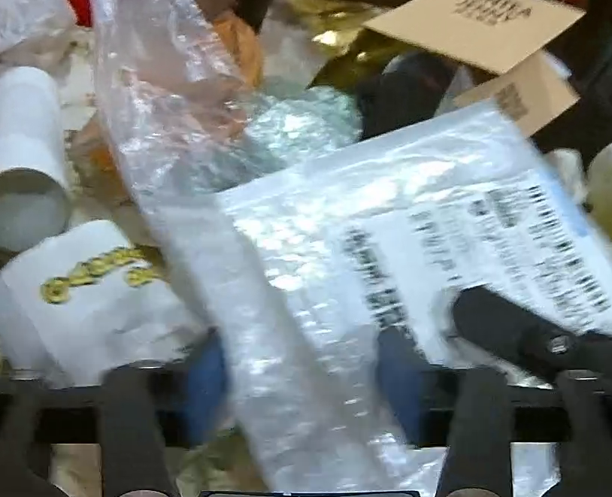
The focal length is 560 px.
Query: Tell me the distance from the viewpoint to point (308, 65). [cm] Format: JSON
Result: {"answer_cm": 33.6}
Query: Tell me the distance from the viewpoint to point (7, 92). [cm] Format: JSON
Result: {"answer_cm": 22.5}
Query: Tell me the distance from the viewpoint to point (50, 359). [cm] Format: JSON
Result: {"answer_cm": 14.6}
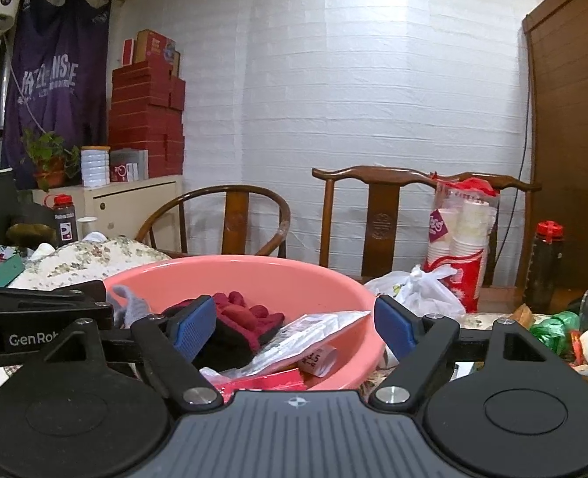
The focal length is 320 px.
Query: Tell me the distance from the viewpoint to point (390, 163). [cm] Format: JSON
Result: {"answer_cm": 134.8}
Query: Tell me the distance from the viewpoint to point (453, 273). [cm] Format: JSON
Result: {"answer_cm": 52.8}
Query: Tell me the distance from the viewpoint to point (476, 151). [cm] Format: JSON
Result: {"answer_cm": 126.4}
